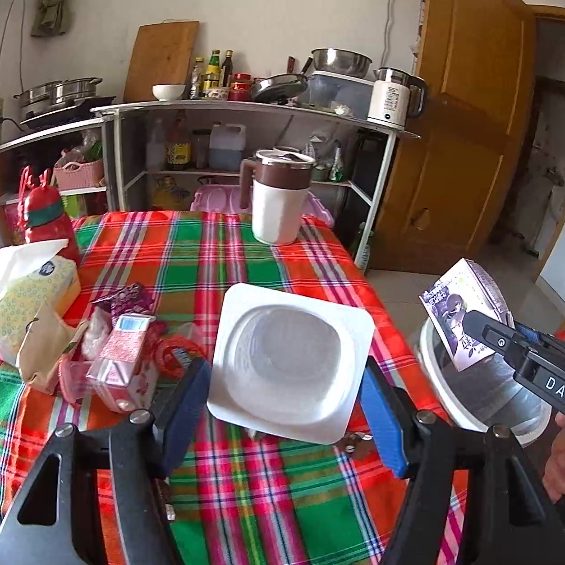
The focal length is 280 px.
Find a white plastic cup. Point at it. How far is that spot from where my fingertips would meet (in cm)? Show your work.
Where the fingertips would meet: pixel (280, 361), depth ≈ 13.1 cm
White plastic cup: pixel (292, 362), depth ≈ 12.4 cm
Ahead = object depth - fingertip depth = 12.4 - 13.1 = -0.7 cm
Right of the fingertips ≈ 0.5 cm
Down from the fingertips ≈ -0.1 cm
Distance = √(ahead² + right² + down²) = √((-0.7)² + 0.5² + (-0.1)²) = 0.9 cm
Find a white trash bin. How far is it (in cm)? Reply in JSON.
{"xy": [484, 398], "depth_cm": 34.9}
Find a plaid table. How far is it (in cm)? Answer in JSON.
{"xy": [195, 267], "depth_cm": 35.1}
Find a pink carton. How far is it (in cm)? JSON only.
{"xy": [122, 362], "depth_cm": 16.8}
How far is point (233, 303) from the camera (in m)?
0.113
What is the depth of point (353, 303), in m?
0.335
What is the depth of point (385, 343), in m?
0.286
